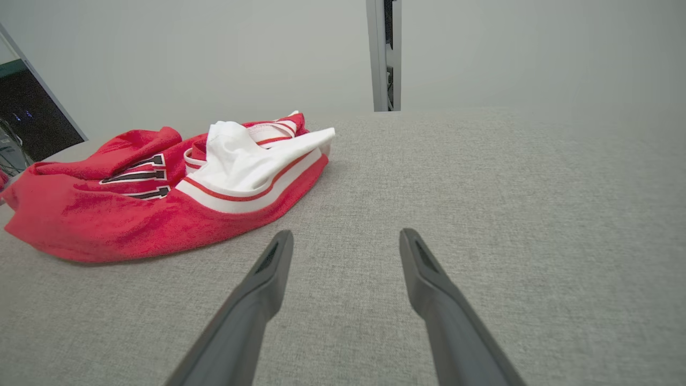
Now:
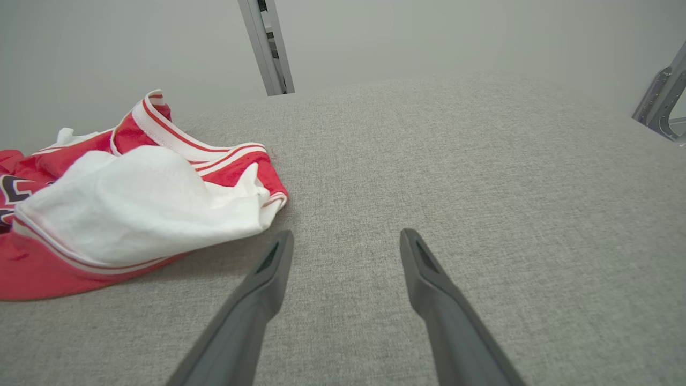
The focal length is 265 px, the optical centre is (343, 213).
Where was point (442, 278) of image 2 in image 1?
on the gripper
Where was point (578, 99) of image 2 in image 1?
out of view
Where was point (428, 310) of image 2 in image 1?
on the gripper
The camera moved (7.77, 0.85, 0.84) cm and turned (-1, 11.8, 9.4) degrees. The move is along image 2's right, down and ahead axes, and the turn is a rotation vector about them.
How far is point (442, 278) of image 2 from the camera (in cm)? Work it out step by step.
Match in image 1: it moves with the camera, so can't triangulate
Depth: about 8.0 cm
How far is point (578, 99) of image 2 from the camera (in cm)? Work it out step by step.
Match in image 1: out of view, so can't triangulate
Depth: about 27.5 cm
